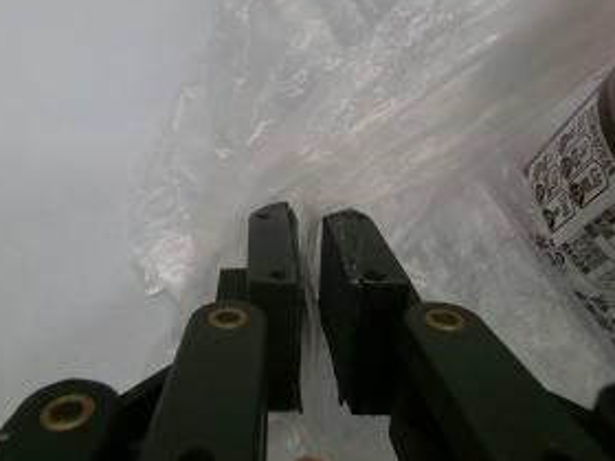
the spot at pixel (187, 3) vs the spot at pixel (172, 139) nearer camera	the spot at pixel (172, 139)
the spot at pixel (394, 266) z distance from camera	78 mm
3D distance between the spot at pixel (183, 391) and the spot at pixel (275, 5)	136 mm
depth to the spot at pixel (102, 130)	128 mm
